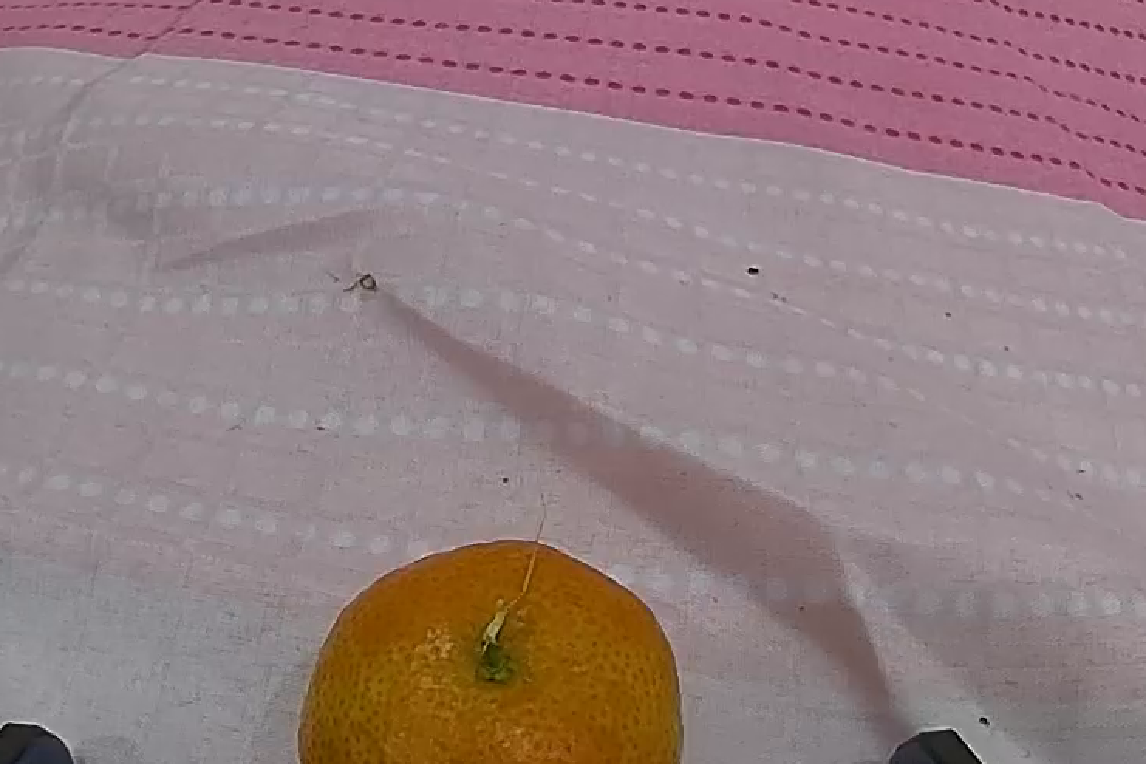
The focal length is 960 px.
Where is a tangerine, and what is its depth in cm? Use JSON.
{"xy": [494, 730], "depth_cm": 9.0}
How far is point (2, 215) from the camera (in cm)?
17.2
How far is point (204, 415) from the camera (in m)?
0.140
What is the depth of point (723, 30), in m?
0.217
